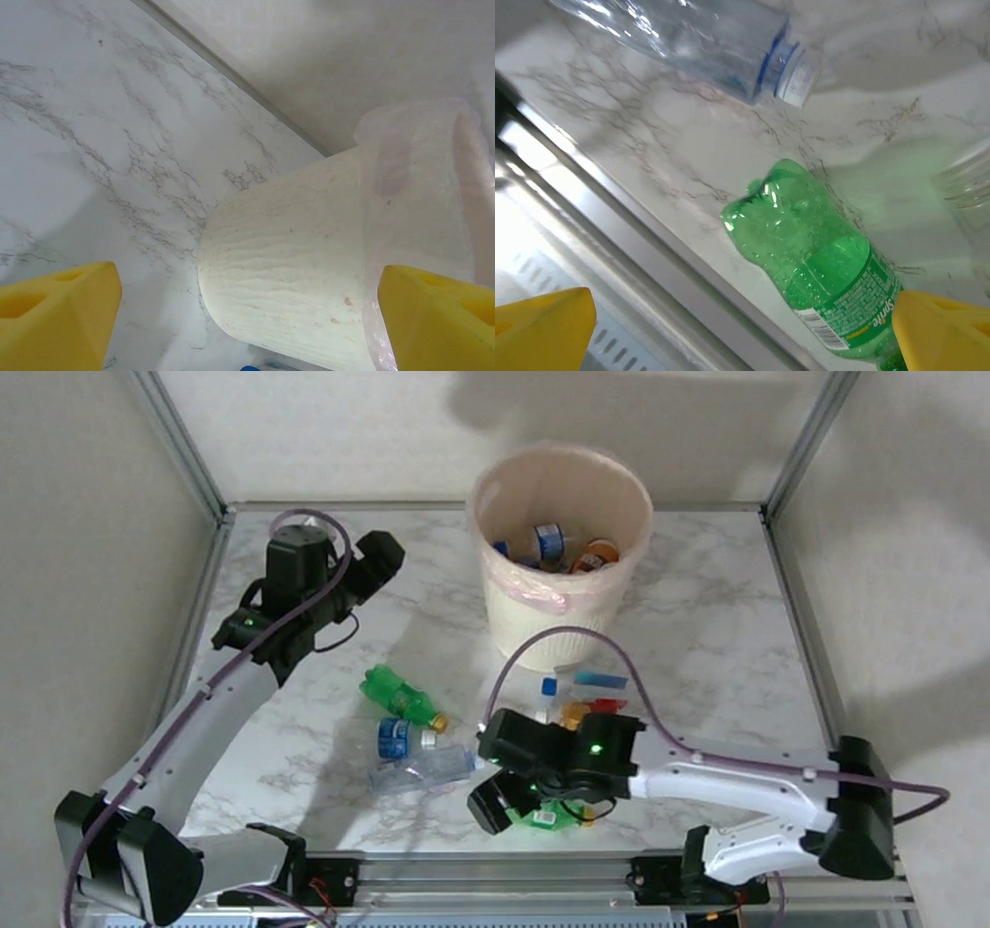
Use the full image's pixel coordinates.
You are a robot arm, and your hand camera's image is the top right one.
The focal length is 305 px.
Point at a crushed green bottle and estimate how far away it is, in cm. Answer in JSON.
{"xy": [820, 263], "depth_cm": 16.0}
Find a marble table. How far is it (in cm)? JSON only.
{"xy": [688, 147], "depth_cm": 22.4}
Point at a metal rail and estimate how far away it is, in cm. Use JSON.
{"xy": [595, 209], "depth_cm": 24.1}
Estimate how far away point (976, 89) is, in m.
0.188
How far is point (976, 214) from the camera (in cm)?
19.4
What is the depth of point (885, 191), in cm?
20.3
